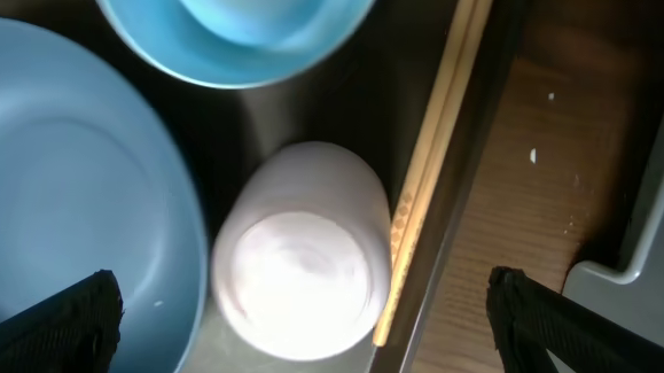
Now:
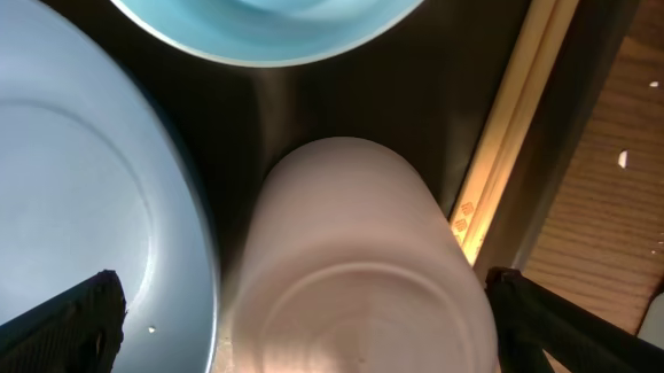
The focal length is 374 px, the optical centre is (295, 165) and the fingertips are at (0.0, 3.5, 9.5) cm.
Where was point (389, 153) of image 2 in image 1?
[346, 151]
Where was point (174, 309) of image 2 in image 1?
[172, 292]
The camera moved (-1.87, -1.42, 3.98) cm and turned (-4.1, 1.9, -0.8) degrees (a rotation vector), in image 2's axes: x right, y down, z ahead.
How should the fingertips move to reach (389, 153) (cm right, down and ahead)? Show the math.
In image 1: (346, 151)
Lens distortion: small
Without the rotation = (346, 151) rotated by (4.1, -1.9, 0.8) degrees = (334, 125)
Parallax in x = 334 - 389 = -55 px
Pixels from centre = 334 - 295 = 39 px
Depth = (focal length * move right - pixels from centre * move ahead) / parallax = (374 * (-1.87) - 39 * 3.98) / (-55) = (-699.38 - 155.22) / (-55) = -854.6 / (-55) = 15.5 cm
Right of the camera = (x - centre x) * depth / focal length = (389 - 295) * 15.5 / 374 = 3.9 cm
Down from the camera = (y - centre y) * depth / focal length = (153 - 165) * 15.5 / 374 = -0.5 cm
From the fingertips = (right, down, depth) - fingertips = (3.9, -0.5, 15.5) - (0.0, 3.5, 9.5) = (3.9, -4.0, 6.0) cm
Would the fingertips close on that exact spot? no
